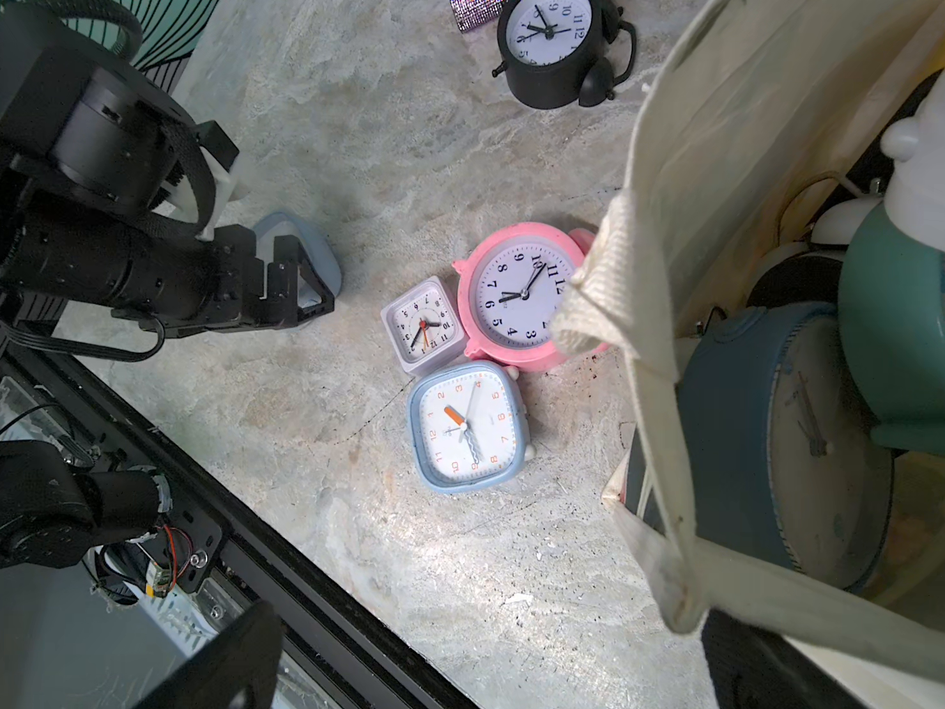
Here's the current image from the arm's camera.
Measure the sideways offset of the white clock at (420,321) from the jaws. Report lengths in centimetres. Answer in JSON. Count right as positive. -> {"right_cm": -6}
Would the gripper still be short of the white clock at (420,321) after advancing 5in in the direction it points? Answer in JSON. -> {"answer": true}
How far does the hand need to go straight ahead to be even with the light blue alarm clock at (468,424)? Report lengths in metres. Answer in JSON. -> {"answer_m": 0.23}
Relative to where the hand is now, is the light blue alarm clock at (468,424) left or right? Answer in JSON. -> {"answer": "left"}
